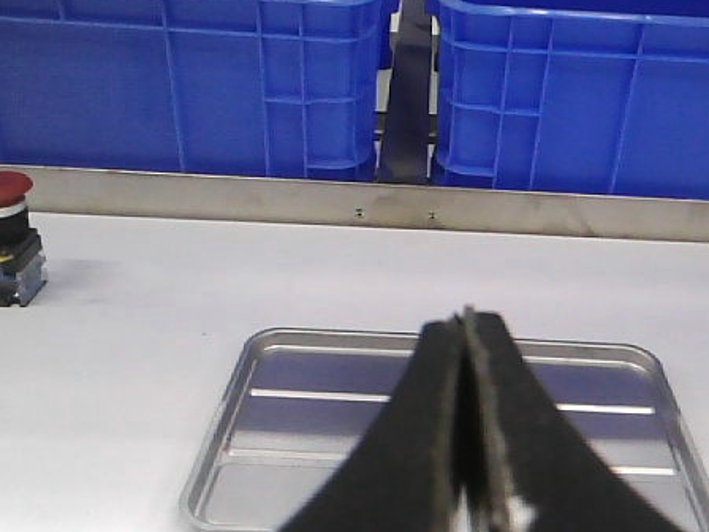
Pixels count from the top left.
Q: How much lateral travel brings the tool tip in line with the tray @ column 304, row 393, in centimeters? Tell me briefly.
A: Close to 7.9 cm to the left.
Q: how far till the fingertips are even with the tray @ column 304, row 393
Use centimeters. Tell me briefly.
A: Approx. 24.1 cm.
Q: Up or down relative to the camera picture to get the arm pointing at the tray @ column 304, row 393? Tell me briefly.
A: Down in the wrist-cam view.
